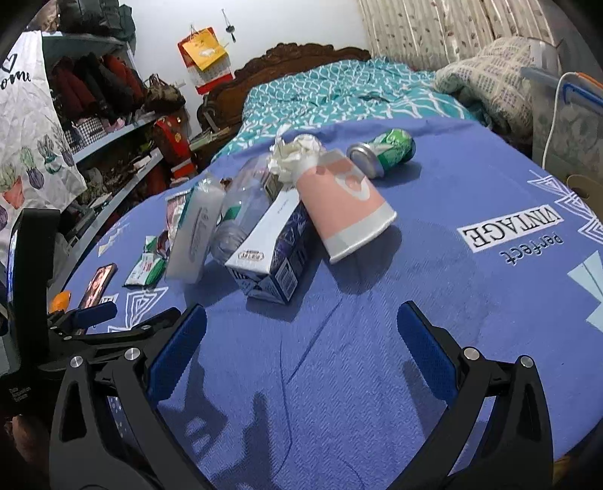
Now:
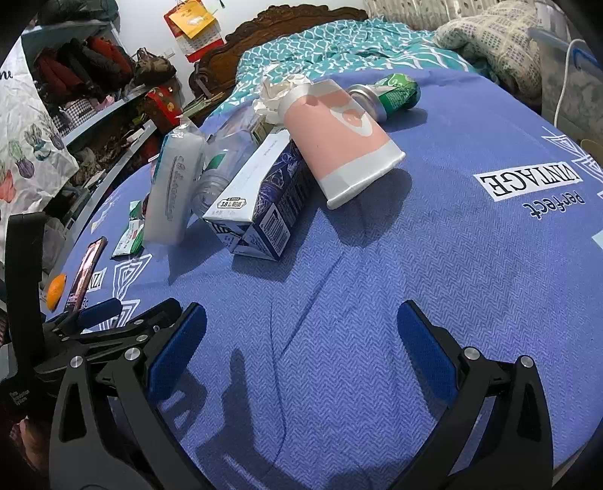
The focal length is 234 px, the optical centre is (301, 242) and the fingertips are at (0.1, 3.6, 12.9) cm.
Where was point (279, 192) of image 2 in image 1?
[290, 248]
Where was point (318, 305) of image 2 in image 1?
[320, 341]
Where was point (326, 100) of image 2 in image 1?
[332, 168]
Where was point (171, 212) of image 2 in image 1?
[193, 255]
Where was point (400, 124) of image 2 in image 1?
[395, 180]
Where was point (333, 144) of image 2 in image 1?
[337, 209]
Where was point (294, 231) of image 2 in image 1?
[301, 280]
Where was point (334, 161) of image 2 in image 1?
[337, 224]
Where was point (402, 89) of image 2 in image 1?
[399, 147]
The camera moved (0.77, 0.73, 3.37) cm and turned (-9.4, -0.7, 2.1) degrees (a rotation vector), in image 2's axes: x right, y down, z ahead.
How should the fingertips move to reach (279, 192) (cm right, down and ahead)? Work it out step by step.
Match in image 1: (290, 248)
Lens distortion: small
Without the rotation = (290, 248) rotated by (9.4, 0.7, -2.1) degrees = (292, 210)
Shift in y = 210 - 192 = 18 px
Pixels from centre = 210 - 242 = -32 px
Depth = (focal length * move down - pixels from centre * move ahead) / shift = (234 * 0.73 - (-32) * 3.37) / 18 = (170.82 - (-107.84)) / 18 = 278.66 / 18 = 15.5 cm
Right of the camera = (x - centre x) * depth / focal length = (279 - 301) * 15.5 / 234 = -1.5 cm
Down from the camera = (y - centre y) * depth / focal length = (192 - 242) * 15.5 / 234 = -3.3 cm
Offset = (right, down, depth) - fingertips = (-1.5, -3.3, 15.5) - (0.1, 3.6, 12.9) = (-1.6, -6.9, 2.6) cm
Between the fingers? no
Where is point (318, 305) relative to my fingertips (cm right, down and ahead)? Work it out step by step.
Match in image 1: (320, 341)
Lens distortion: small
Without the rotation = (320, 341) rotated by (9.4, 0.7, -2.1) degrees = (325, 298)
Shift in x = 325 - 318 = 7 px, too small to triangulate
Depth ~ 13.5 cm
Right of the camera = (x - centre x) * depth / focal length = (318 - 301) * 13.5 / 234 = 1.0 cm
Down from the camera = (y - centre y) * depth / focal length = (305 - 242) * 13.5 / 234 = 3.6 cm
Offset = (right, down, depth) - fingertips = (1.0, 3.6, 13.5) - (0.1, 3.6, 12.9) = (0.9, 0.0, 0.6) cm
Between the fingers? maybe
